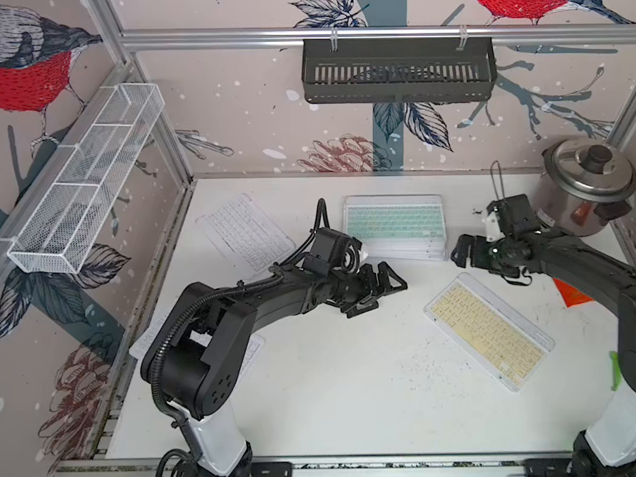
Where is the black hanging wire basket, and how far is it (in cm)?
(373, 76), 106.7 cm
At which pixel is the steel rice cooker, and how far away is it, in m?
(587, 173), 0.966 m
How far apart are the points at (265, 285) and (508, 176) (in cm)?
85.3
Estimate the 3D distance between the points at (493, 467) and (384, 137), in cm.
80.4
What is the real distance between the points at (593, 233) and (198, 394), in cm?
96.0
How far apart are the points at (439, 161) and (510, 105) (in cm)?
24.7
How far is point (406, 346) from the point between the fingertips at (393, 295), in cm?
11.3
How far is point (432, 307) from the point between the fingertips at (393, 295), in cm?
11.7
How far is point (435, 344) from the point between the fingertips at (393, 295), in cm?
13.8
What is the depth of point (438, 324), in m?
0.945
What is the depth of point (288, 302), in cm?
64.1
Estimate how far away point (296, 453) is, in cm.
79.2
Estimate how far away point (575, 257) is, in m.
0.624
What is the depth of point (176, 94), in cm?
108.1
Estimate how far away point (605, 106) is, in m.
1.097
